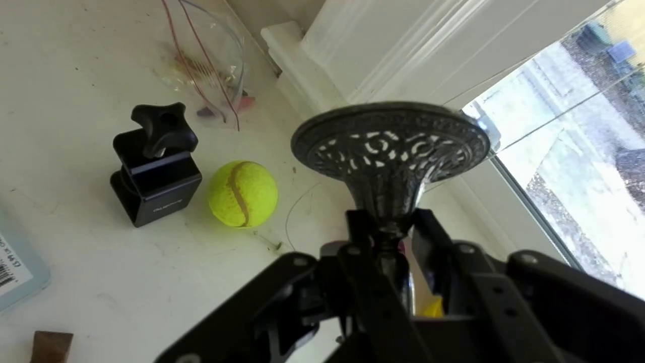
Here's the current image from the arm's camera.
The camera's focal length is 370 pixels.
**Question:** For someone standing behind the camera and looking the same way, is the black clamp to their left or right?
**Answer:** left

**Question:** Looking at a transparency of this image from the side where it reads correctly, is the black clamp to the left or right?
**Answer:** left

